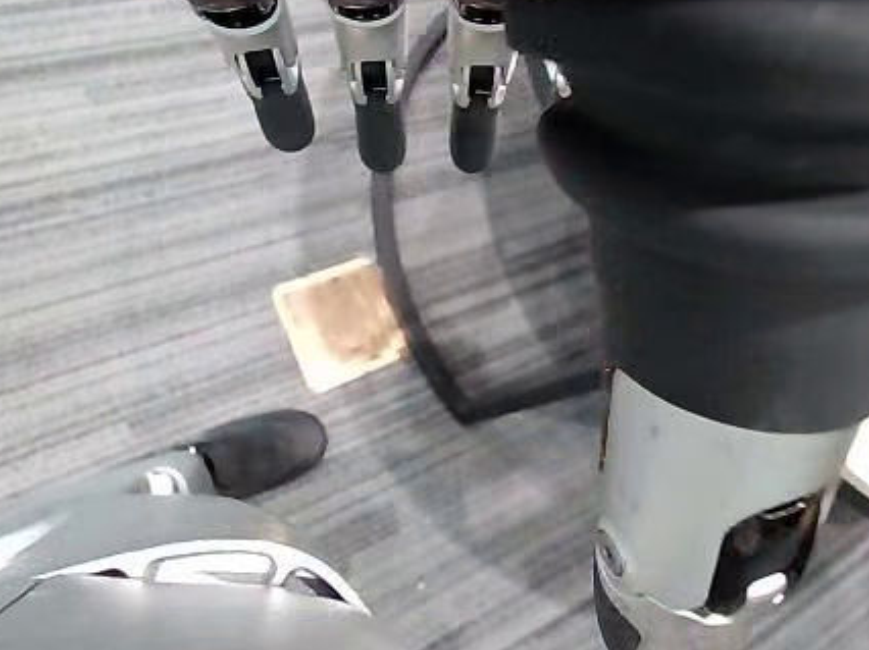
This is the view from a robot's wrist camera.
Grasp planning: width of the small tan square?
Best guess: 9.1 centimeters.
